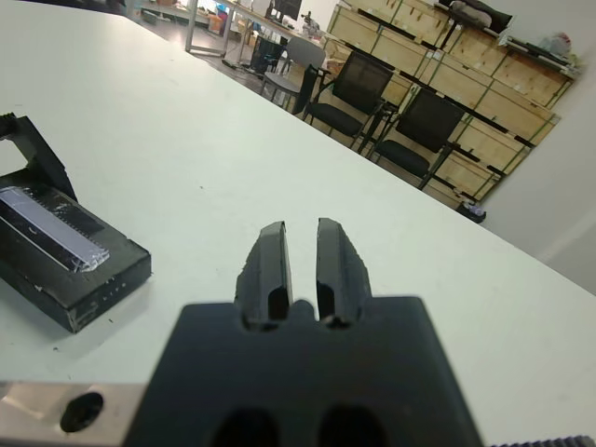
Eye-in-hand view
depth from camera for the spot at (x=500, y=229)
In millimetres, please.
The camera is 2580 mm from the spot at (x=500, y=229).

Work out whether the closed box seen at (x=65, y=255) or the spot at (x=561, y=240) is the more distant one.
The spot at (x=561, y=240) is the more distant one.

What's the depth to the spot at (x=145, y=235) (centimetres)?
22.5 cm.

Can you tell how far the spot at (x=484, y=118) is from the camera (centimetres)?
Somewhere near 250.9 cm.

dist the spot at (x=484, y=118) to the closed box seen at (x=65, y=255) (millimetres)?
Around 3135 mm, point to point.

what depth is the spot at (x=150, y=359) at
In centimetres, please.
16.0 cm or so.

